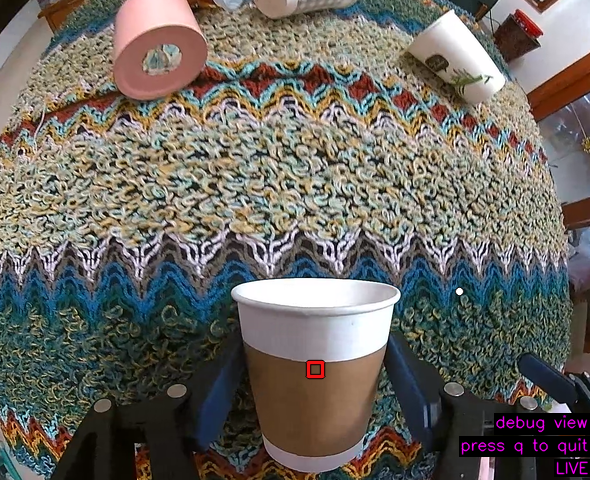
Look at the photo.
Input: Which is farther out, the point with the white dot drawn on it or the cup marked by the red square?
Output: The point with the white dot drawn on it
